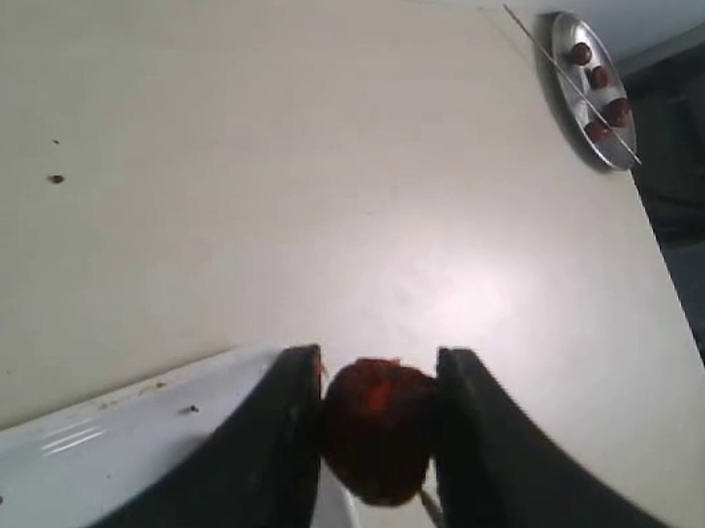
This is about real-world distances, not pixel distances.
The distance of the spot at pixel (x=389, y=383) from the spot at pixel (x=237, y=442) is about 3.7 cm.
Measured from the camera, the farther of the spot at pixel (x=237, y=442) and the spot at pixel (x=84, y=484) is the spot at pixel (x=84, y=484).
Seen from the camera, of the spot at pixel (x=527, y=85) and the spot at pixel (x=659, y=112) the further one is the spot at pixel (x=659, y=112).
